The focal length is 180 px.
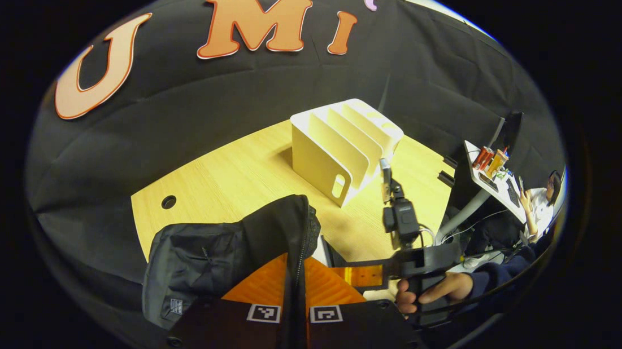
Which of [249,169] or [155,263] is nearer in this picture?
[155,263]

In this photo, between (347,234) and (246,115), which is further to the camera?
(246,115)

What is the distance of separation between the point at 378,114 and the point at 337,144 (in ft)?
0.947

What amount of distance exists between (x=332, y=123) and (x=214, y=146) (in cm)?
44.1

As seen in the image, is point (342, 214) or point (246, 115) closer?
point (342, 214)

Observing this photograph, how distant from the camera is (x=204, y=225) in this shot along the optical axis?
1.141 feet

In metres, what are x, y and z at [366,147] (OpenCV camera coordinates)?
(0.176, -0.097, 0.542)

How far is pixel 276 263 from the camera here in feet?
0.376

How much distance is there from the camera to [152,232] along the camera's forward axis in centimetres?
34.7

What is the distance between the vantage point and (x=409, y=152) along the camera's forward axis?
29.85 inches

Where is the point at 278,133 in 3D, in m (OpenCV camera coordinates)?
(-0.132, -0.198, 0.732)

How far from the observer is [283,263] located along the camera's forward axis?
116 millimetres

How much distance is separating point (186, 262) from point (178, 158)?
429mm

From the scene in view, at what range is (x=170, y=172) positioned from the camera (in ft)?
1.690

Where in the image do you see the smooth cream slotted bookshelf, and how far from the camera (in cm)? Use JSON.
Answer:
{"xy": [346, 148], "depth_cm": 48.6}

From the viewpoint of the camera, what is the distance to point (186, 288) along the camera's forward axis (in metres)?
0.214

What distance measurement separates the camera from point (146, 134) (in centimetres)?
35.6

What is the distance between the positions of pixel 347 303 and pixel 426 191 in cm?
66.7
